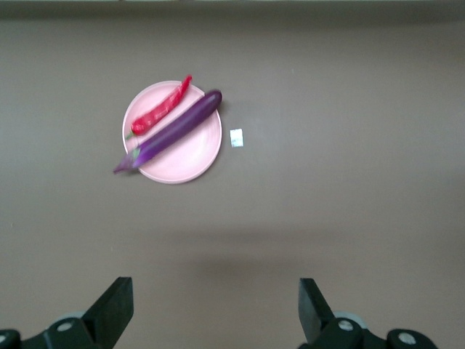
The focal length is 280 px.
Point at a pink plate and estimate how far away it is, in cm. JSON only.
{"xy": [197, 149], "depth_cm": 57.5}
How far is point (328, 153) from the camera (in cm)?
56.5
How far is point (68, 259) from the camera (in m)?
0.593
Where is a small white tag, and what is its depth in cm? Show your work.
Pixel: (236, 137)
Endpoints: (236, 128), (237, 147)
Size in pixels = √((237 − 236)² + (147 − 128)²) = 19 px
Physical size ≈ 3.7 cm
Depth = focal length × physical size ÷ size in pixels = 280 × 3.7 ÷ 19 = 54.5 cm
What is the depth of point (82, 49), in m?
0.590
